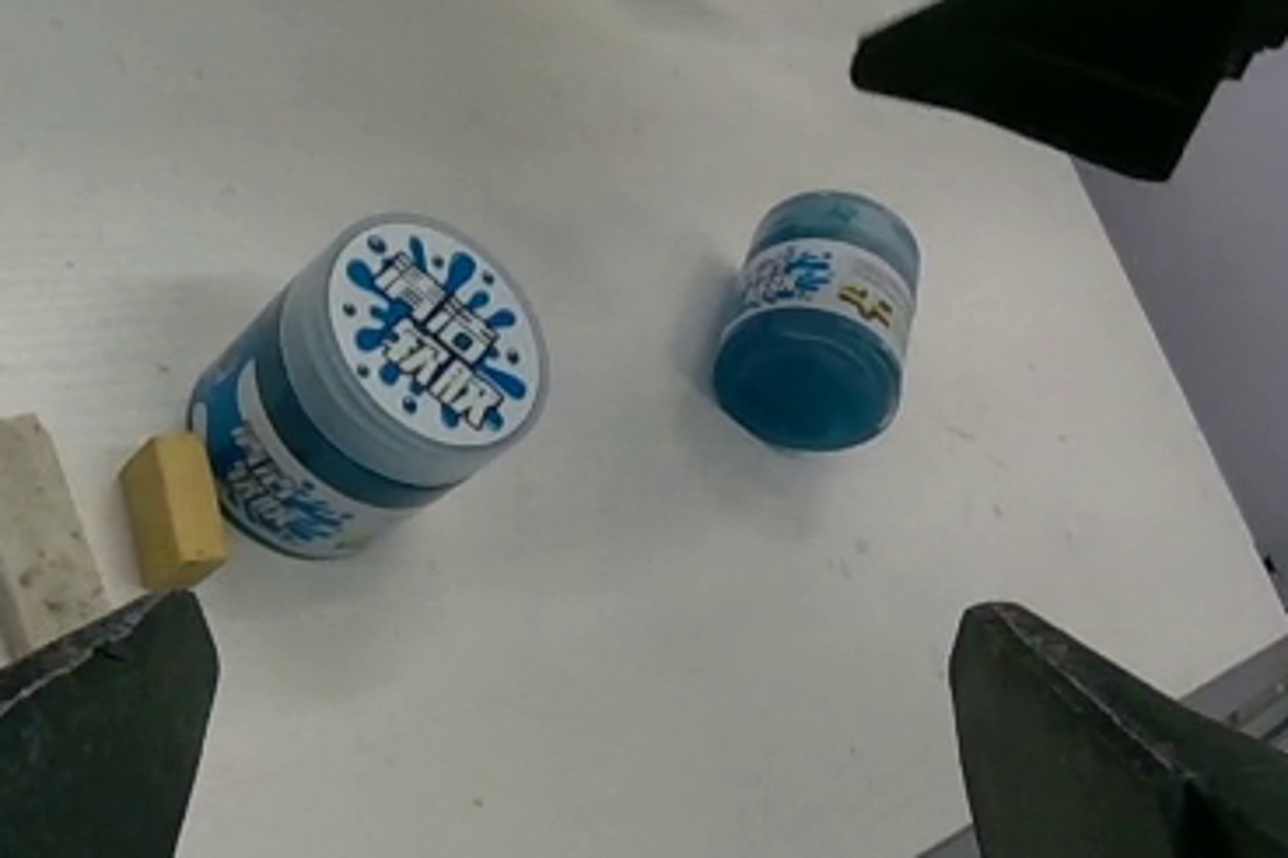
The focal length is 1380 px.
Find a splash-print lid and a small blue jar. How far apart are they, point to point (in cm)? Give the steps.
Splash-print lid: pixel (414, 334), depth: about 31.7 cm
Small blue jar: pixel (810, 362), depth: about 46.1 cm
Offset in the image plane: about 11.1 cm
Depth offset = 46.1 - 31.7 = 14.4 cm
Total distance = sqrt(offset in the image plane^2 + depth offset^2) = sqrt(11.1^2 + 14.4^2) = 18.2 cm
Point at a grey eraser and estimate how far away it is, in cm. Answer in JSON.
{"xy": [1, 460], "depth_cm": 30.3}
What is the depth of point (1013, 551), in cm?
57.5
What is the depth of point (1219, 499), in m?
0.730
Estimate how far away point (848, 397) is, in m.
0.466
